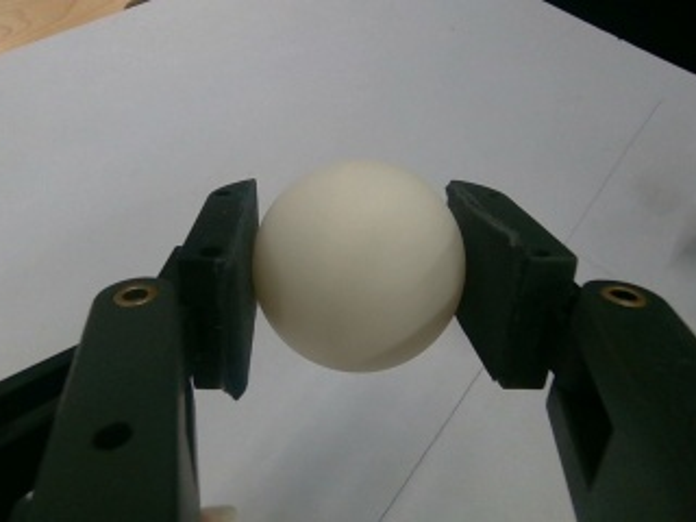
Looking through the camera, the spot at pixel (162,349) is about 6.4cm away.
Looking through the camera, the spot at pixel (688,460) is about 5.2cm away.
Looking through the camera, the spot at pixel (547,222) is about 25.6cm away.
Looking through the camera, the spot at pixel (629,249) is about 25.7cm away.
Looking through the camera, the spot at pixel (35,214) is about 19.8cm away.
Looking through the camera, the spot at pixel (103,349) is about 6.3cm away.
